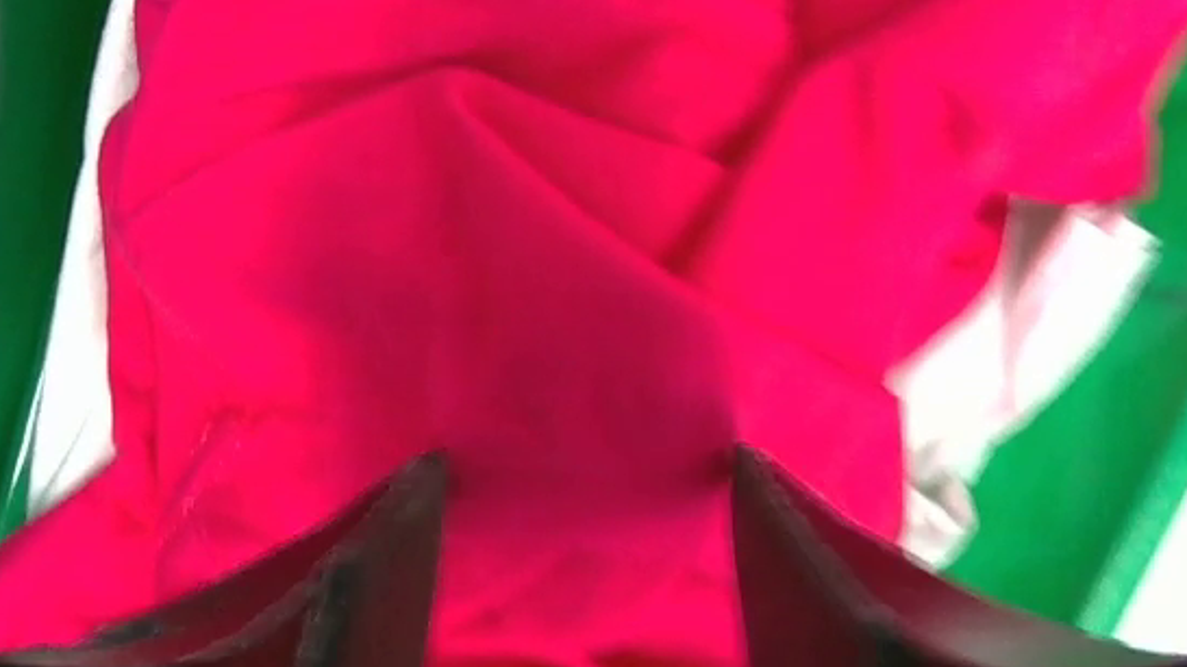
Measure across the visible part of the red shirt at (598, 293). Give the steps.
Actual size ~ 15.5 cm
Edges: (137, 54), (901, 451)
Size in pixels = sqrt((901 - 137)**2 + (451 - 54)**2) = 861 px
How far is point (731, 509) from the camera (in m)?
0.15
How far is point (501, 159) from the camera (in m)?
0.13
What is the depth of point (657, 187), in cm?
13.1
